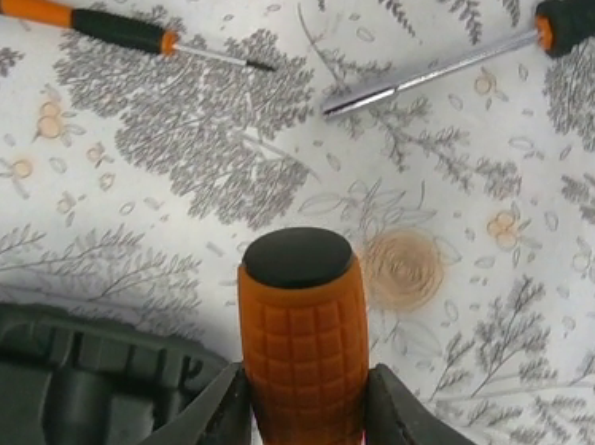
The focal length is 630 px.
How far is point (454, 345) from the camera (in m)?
0.299
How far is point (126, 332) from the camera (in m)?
0.271
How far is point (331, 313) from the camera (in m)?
0.125
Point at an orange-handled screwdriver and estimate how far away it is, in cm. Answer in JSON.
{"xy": [112, 29], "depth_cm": 27.6}
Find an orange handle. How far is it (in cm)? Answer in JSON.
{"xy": [299, 275], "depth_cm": 12.3}
